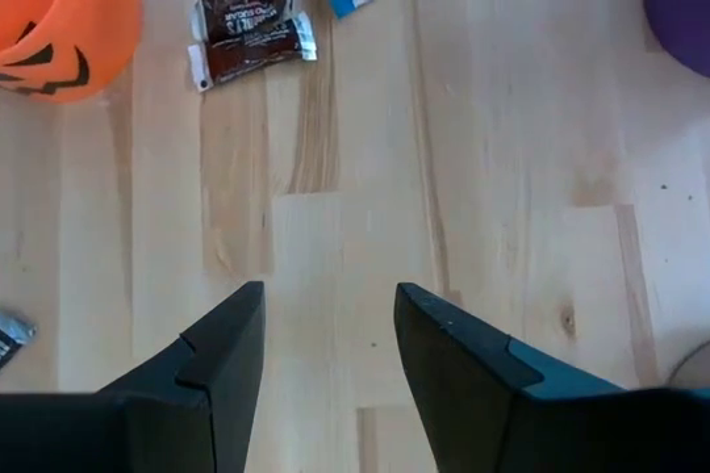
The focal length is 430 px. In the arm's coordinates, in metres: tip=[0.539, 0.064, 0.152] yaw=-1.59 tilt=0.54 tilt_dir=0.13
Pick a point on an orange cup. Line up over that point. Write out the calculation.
Orange cup: at (55, 53)
Where the gripper would land: (339, 309)
Offset right in the image ≈ -0.145 m
Offset up in the image ≈ 0.129 m
Image right, in the arm's axes = (cos(yaw), sin(yaw)) = (cos(-1.59), sin(-1.59)) = (-0.019, -1.000)
Image up, in the arm's axes = (-sin(yaw), cos(yaw)) = (1.000, -0.019)
Move = offset right · image right + offset up · image up = -0.145 · (-0.019, -1.000) + 0.129 · (1.000, -0.019) = (0.132, 0.143) m
New position = tip + move = (0.539, 0.064) + (0.132, 0.143) = (0.671, 0.207) m
Length of the move = √(0.132² + 0.143²) = 0.195 m
Lined up before the move (within 0.02 m)? 0.195 ≥ 0.02, so no
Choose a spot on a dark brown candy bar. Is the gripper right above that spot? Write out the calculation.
Dark brown candy bar: at (228, 58)
Where the gripper would land: (339, 309)
Offset right in the image ≈ -0.068 m
Offset up in the image ≈ 0.154 m
Image right, in the arm's axes = (cos(yaw), sin(yaw)) = (cos(-1.59), sin(-1.59)) = (-0.019, -1.000)
Image up, in the arm's axes = (-sin(yaw), cos(yaw)) = (1.000, -0.019)
Move = offset right · image right + offset up · image up = -0.068 · (-0.019, -1.000) + 0.154 · (1.000, -0.019) = (0.155, 0.065) m
New position = tip + move = (0.539, 0.064) + (0.155, 0.065) = (0.694, 0.129) m
Length of the move = √(0.155² + 0.065²) = 0.168 m
Lined up (within 0.02 m)? 0.168 ≥ 0.02, so no
